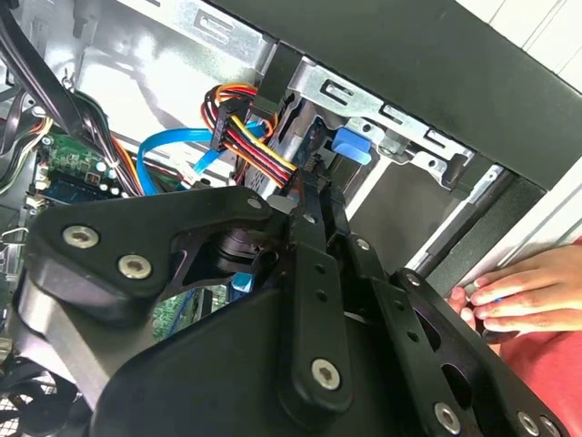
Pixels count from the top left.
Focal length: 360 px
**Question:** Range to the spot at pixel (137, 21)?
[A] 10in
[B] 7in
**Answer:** [A]

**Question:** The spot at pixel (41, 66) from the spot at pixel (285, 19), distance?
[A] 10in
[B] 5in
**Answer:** [B]

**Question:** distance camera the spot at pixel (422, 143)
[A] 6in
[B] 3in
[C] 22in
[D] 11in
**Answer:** [A]

